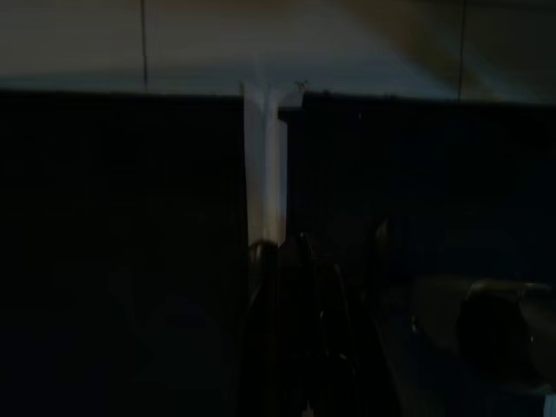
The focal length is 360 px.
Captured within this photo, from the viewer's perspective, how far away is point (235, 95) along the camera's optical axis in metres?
0.638

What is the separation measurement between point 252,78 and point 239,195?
21.4 centimetres

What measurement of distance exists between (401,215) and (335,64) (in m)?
0.321

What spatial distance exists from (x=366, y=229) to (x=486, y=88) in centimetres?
39.1

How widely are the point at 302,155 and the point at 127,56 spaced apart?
0.356m

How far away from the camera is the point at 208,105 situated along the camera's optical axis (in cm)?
63.3

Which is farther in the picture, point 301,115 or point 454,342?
point 301,115

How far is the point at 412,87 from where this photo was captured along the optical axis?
685 mm

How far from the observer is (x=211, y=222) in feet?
2.174

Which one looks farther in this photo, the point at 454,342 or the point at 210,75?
the point at 210,75

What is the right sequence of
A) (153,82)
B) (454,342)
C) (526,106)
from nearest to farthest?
1. (454,342)
2. (153,82)
3. (526,106)

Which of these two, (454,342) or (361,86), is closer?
(454,342)

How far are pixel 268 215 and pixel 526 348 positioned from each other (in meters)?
0.467

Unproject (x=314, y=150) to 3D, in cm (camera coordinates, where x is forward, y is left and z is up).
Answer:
(67.0, -6.9, 10.9)

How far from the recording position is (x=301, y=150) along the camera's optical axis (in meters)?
0.666

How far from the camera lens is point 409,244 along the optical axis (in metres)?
0.715

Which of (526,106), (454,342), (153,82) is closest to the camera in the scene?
(454,342)

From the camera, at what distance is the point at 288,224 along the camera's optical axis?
2.241 feet

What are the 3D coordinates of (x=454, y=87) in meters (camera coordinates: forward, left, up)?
(0.707, -0.357, 0.244)

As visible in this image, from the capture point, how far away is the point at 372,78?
66.7 centimetres

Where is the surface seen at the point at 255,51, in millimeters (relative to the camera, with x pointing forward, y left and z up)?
(633, 41, 282)

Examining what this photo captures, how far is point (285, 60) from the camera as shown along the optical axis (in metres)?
0.641

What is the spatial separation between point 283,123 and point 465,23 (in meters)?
0.425
